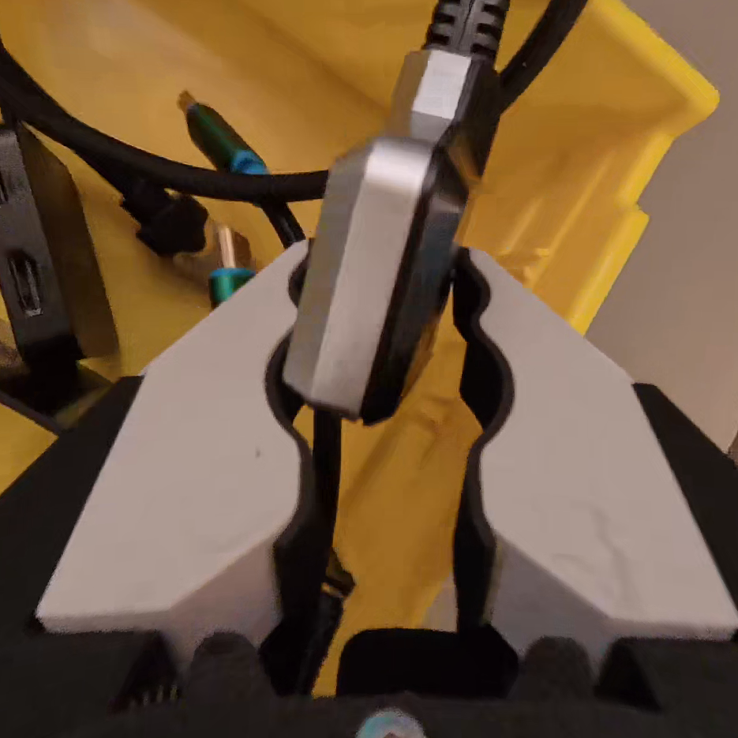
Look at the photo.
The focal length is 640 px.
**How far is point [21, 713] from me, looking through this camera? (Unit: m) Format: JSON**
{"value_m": 0.059}

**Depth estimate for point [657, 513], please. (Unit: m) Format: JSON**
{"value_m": 0.074}

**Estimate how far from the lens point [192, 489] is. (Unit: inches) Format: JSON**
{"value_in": 3.1}

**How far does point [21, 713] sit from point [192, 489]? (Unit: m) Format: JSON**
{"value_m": 0.026}

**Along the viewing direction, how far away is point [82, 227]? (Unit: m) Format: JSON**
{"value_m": 0.188}

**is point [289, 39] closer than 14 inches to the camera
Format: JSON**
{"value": true}

